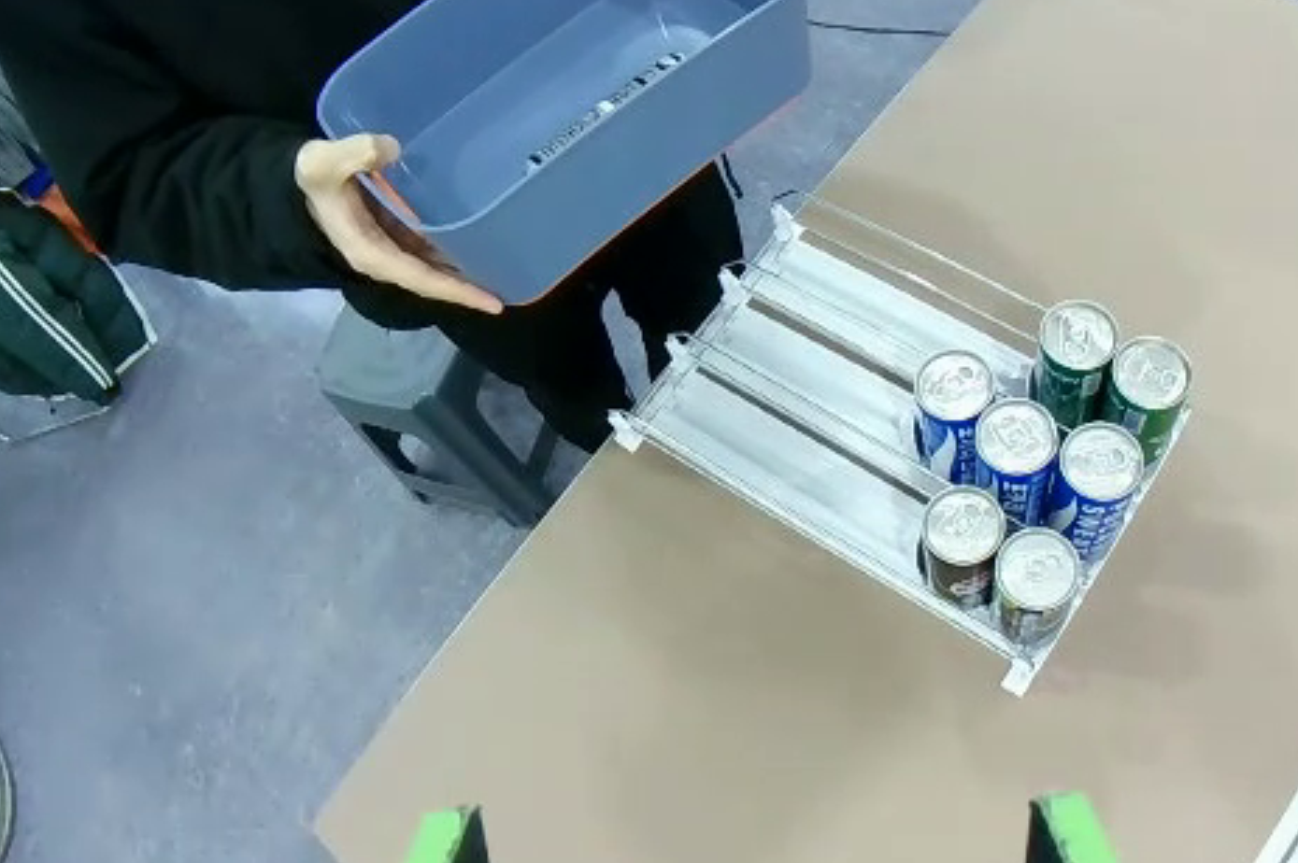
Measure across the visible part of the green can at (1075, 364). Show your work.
True size ≈ 4.4 cm
Edge pixels: (1041, 361), (1108, 367)
Size in pixels = √((1108 - 1041)² + (367 - 361)²) = 67 px
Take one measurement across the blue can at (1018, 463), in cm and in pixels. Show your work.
True size ≈ 4.9 cm
Edge pixels: (977, 463), (1055, 463)
Size in pixels = 1055 - 977 = 78 px
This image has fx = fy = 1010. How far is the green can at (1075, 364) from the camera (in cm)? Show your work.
Depth = focal length × true size / size in pixels = 1010 × 4.4 / 67 = 66.3 cm
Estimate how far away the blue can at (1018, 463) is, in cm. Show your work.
Depth = focal length × true size / size in pixels = 1010 × 4.9 / 78 = 63.4 cm
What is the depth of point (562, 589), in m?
0.786
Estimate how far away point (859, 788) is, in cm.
69.2
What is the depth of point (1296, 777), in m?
0.630
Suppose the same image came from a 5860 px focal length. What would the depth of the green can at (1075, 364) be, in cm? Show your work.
Depth = focal length × true size / size in pixels = 5860 × 4.4 / 67 = 384.8 cm
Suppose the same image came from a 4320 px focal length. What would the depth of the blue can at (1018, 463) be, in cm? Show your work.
Depth = focal length × true size / size in pixels = 4320 × 4.9 / 78 = 271.4 cm
